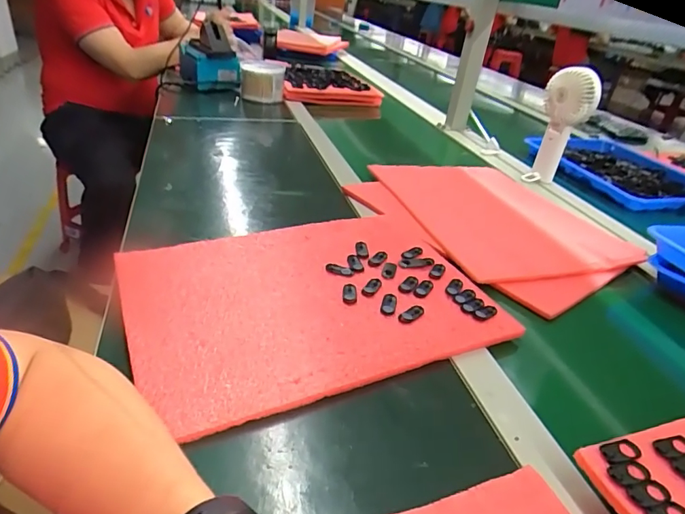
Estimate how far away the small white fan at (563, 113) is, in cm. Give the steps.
Endpoints: (580, 66), (548, 183)
Real size: about 21.5 cm
Apparent size = sqrt((580 - 548)^2 + (183 - 66)^2) = 121 px
Focal length: about 470 px
Distance = focal length * real size / apparent size = 470 * 21.5 / 121 = 83.5 cm
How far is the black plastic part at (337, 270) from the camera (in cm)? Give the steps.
Endpoints: (325, 266), (353, 274)
Real size: about 3.2 cm
Apparent size = sqrt((353 - 325)^2 + (274 - 266)^2) = 29 px
Distance = focal length * real size / apparent size = 470 * 3.2 / 29 = 51.9 cm
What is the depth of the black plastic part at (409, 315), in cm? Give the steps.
Endpoints: (399, 321), (423, 308)
Real size: about 2.6 cm
Apparent size = sqrt((423 - 399)^2 + (321 - 308)^2) = 27 px
Distance = focal length * real size / apparent size = 470 * 2.6 / 27 = 45.3 cm
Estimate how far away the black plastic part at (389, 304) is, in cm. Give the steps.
Endpoints: (388, 293), (388, 316)
Real size: about 2.2 cm
Apparent size = 316 - 293 = 23 px
Distance = focal length * real size / apparent size = 470 * 2.2 / 23 = 45.0 cm
